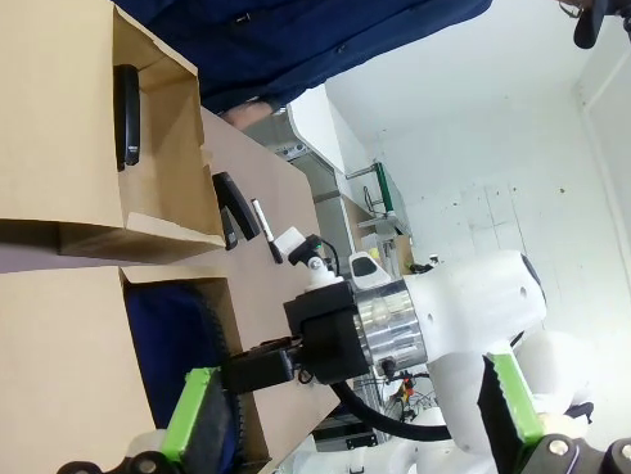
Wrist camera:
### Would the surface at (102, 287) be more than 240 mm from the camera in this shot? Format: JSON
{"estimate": true}

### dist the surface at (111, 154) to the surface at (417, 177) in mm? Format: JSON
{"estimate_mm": 3638}

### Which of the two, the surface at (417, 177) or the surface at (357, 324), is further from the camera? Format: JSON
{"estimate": "surface at (417, 177)"}

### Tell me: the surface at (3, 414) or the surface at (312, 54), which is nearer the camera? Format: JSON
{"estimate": "surface at (3, 414)"}

